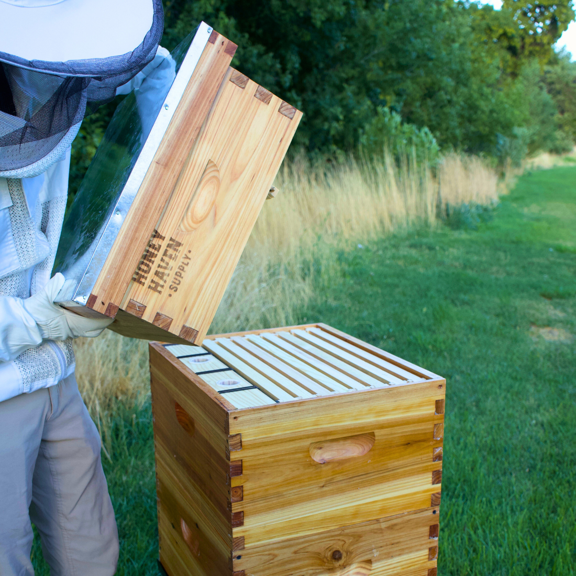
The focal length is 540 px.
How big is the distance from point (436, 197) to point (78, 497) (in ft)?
26.1

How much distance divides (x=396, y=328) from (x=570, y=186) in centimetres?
1525

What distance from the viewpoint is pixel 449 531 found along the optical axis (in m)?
2.07

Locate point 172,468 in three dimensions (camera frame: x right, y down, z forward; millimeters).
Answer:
(-363, 569, 1703)

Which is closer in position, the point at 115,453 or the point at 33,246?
the point at 33,246

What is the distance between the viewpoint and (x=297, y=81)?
9.80m

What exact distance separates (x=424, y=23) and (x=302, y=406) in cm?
1093

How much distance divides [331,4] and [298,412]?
8.14 metres

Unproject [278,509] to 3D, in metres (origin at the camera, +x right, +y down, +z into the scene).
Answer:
(-0.02, 0.53, 1.31)

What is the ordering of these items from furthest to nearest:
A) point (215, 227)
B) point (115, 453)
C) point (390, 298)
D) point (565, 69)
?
point (565, 69)
point (390, 298)
point (115, 453)
point (215, 227)

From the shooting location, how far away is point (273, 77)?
328 inches

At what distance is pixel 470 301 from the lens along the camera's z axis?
16.4 feet

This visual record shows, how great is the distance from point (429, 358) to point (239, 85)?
284 cm

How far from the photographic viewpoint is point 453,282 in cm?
551

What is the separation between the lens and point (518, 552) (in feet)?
6.42

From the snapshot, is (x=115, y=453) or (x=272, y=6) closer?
(x=115, y=453)

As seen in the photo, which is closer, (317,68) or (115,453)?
(115,453)

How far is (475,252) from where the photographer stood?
6941 mm

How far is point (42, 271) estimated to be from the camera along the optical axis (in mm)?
1350

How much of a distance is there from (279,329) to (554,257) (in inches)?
238

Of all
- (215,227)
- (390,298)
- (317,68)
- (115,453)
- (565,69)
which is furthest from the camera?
(565,69)

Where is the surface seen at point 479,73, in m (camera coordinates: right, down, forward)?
(5.81, -6.50, 16.41)

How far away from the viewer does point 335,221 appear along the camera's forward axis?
22.8 ft
